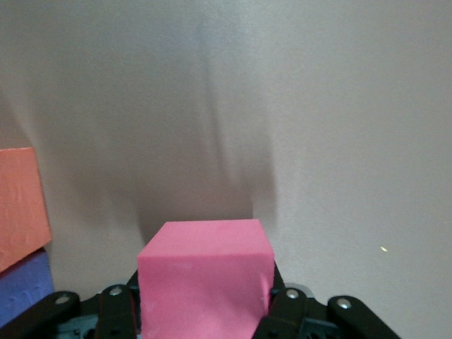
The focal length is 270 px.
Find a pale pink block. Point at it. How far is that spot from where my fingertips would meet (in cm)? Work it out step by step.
Where the fingertips would meet: pixel (211, 276), depth ≈ 16.4 cm
Pale pink block: pixel (206, 272), depth ≈ 11.4 cm
Forward = object depth − fingertip depth = 11.4 − 16.4 = -5.0 cm
Right of the fingertips ≈ 0.1 cm
Down from the fingertips ≈ -2.1 cm
Distance = √(forward² + right² + down²) = √((-5.0)² + 0.1² + (-2.1)²) = 5.4 cm
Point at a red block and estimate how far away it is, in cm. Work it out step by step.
Location: (24, 222)
Edge pixels: (25, 148), (25, 256)
Size in pixels = 256 − 148 = 108 px
Physical size ≈ 6.4 cm
Depth = focal length × physical size / size in pixels = 270 × 6.4 / 108 = 16.0 cm
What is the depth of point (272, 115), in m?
0.175
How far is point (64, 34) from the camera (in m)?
0.165
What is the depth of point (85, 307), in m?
0.110
